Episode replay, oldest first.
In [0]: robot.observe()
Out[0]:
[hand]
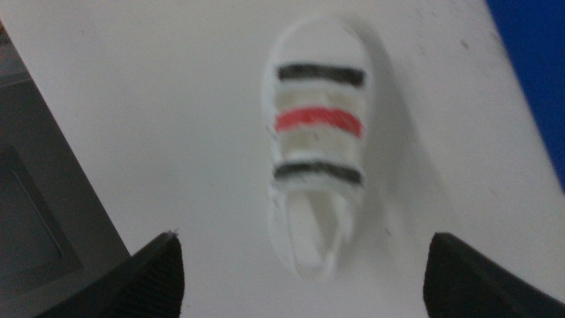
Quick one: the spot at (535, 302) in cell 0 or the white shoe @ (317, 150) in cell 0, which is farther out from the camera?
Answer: Looks like the white shoe @ (317, 150) in cell 0.
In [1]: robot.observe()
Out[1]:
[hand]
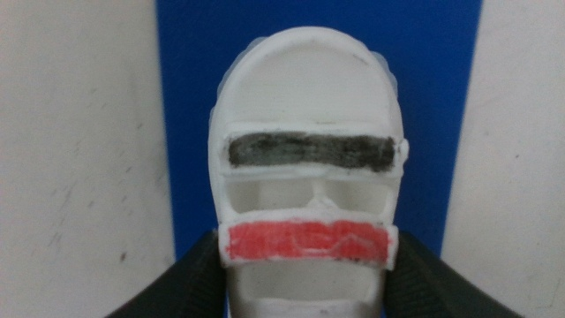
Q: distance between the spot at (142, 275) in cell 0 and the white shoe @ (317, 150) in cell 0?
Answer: 12.2 cm or so.
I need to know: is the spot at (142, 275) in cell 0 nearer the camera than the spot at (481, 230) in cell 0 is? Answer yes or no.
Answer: Yes.
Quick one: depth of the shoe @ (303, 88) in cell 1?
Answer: I'd estimate 10.0 cm.
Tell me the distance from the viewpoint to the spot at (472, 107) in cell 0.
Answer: Depth: 21.0 cm.
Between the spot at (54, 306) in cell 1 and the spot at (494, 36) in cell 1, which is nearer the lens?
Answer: That's the spot at (494, 36) in cell 1.
